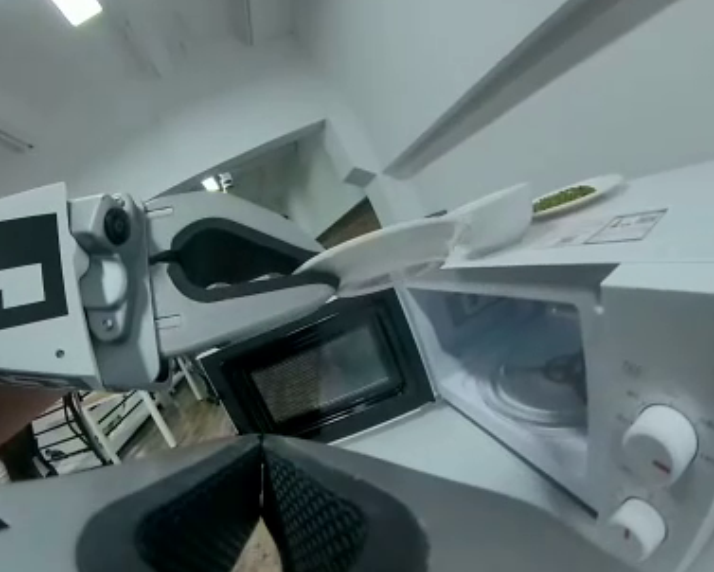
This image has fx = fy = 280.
**What's the straight distance from pixel column 362, row 379 over to pixel column 364, row 148?
A) 127.4 centimetres B) 37.5 centimetres C) 235.0 centimetres D) 69.1 centimetres**
C

**I'd like the distance from the camera to pixel column 97, row 103.
A) 172.7 centimetres B) 384.4 centimetres C) 257.6 centimetres**
A

**How far is pixel column 97, row 103 away from pixel column 305, row 411?
A) 205.5 centimetres B) 328.0 centimetres**
B

**Depth check: which is nearer the camera, pixel column 525, row 230 or pixel column 362, row 379?
A) pixel column 525, row 230 B) pixel column 362, row 379**
A

**Give the range difference of pixel column 364, row 148 relative to pixel column 457, row 400.
A) 196.7 centimetres B) 310.9 centimetres**
A

